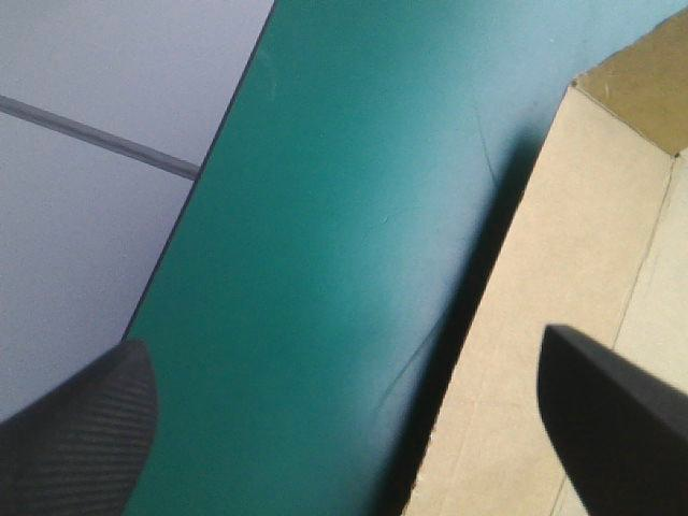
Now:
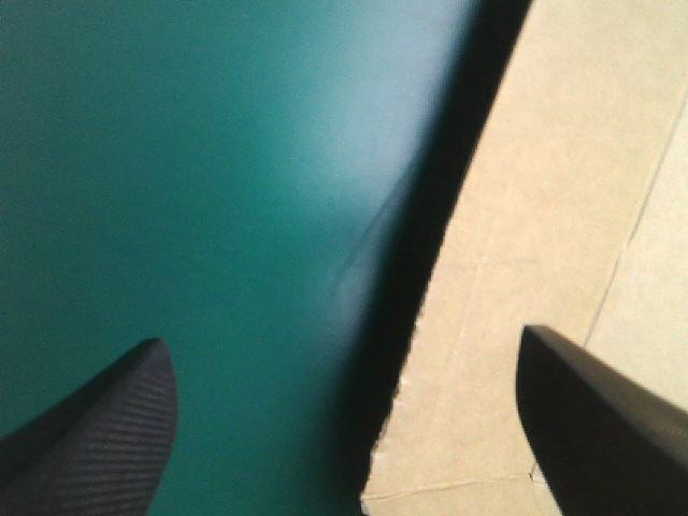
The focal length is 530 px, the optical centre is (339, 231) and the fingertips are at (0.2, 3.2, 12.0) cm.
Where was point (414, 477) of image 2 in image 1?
out of view
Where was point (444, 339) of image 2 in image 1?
[450, 452]
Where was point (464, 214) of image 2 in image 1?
[465, 363]
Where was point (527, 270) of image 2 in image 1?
[511, 411]
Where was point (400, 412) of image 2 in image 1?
[416, 501]
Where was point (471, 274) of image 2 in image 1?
[470, 407]
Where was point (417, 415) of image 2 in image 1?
[428, 508]
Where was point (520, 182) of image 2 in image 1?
[504, 346]
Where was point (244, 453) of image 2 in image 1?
out of view
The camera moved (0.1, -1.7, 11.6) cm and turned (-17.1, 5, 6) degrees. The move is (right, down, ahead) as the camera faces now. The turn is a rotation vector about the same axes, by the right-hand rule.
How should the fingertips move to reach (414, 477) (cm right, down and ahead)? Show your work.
Same point in image 1: out of view, so can't triangulate
Depth ~ 21.4 cm
Right of the camera = (x - centre x) * depth / focal length = (414 - 339) * 21.4 / 530 = 3.0 cm
Down from the camera = (y - centre y) * depth / focal length = (477 - 231) * 21.4 / 530 = 9.9 cm
Offset = (right, down, depth) - fingertips = (3.0, 9.9, 21.4) - (0.2, 3.2, 12.0) = (2.8, 6.7, 9.4) cm
If I closed now, would that point be between the fingertips? no
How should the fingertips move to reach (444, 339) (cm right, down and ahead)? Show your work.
Same point in image 1: (450, 452)
Lens distortion: small
Without the rotation = (450, 452) rotated by (17.1, -5, -6) degrees = (409, 272)
Parallax in y = 272 - 339 = -67 px
Pixels from centre = 272 - 231 = 41 px
Depth = (focal length * move down - pixels from centre * move ahead) / parallax = (530 * (-1.7) - 41 * 11.6) / (-67) = (-901 - 475.6) / (-67) = -1376.6 / (-67) = 20.5 cm
Right of the camera = (x - centre x) * depth / focal length = (444 - 339) * 20.5 / 530 = 4.1 cm
Down from the camera = (y - centre y) * depth / focal length = (339 - 231) * 20.5 / 530 = 4.2 cm
Offset = (right, down, depth) - fingertips = (4.1, 4.2, 20.5) - (0.2, 3.2, 12.0) = (3.9, 1.0, 8.5) cm
If I closed now, would that point be between the fingertips? no
